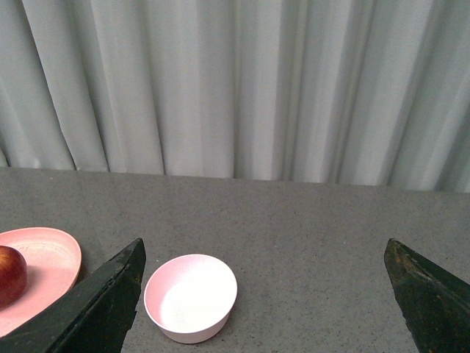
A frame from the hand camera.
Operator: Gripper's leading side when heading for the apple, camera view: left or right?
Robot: left
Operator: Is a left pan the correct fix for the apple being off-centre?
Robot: yes
